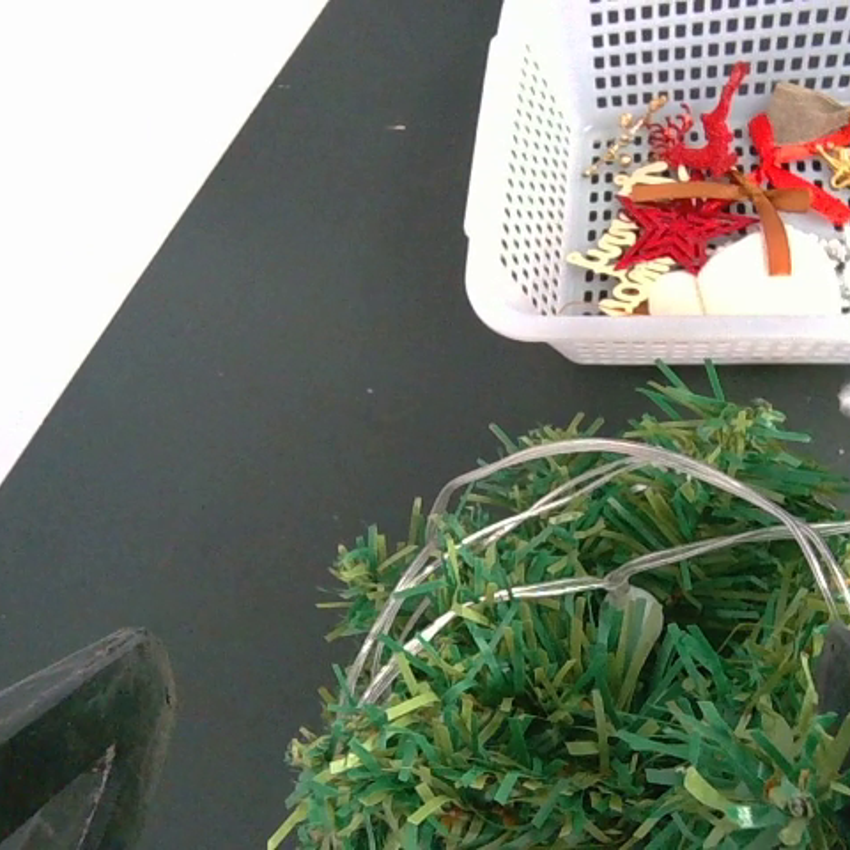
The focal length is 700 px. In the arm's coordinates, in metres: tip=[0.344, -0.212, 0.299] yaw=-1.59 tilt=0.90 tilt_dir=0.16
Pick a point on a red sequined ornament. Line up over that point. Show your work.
Red sequined ornament: pixel (677, 229)
Going straight down, the gripper lands at: (622, 732)
Gap right in the image ≈ 0.054 m
Gap up in the image ≈ 0.289 m
Image right, in the arm's axes = (cos(yaw), sin(yaw)) = (cos(-1.59), sin(-1.59)) = (-0.019, -1.000)
Image up, in the arm's axes = (-sin(yaw), cos(yaw)) = (1.000, -0.019)
Move = gap right · image right + gap up · image up = 0.054 · (-0.019, -1.000) + 0.289 · (1.000, -0.019) = (0.288, -0.059) m
Goal = tip + move = (0.344, -0.212) + (0.288, -0.059) = (0.632, -0.271) m
Distance to move = √(0.288² + (-0.059)²) = 0.294 m
Lined up before moving (within 0.02 m)? 0.294 ≥ 0.02, so no
